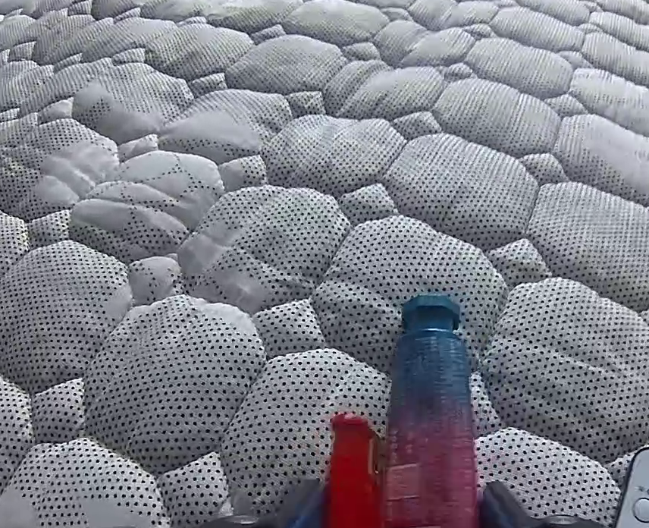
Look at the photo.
Input: Compare point column 419, row 181 with point column 570, row 83: which one is closer to the camera?
Output: point column 419, row 181
Input: What is the distance between the camera and point column 474, row 59? Measure in cm. Roughly is fine. Number only.
Output: 35
Input: Say which is more distant from the camera: point column 611, row 224 or point column 258, row 64.
Output: point column 258, row 64
Input: Check if point column 640, row 19 is closer to camera than point column 507, row 322. Answer yes or no.
Output: No
Input: dist point column 474, row 59 to point column 507, row 322? Measure in cm. Roughly is fine. Number only.
Output: 22
Input: Can you measure point column 419, row 181 to point column 570, row 83? Measure in cm. Roughly is fine. Number only.
Output: 16
Input: Kindly provide the distance between point column 611, row 224 and point column 258, row 64. Measure in cm. Roughly is fine. Number only.
Output: 24
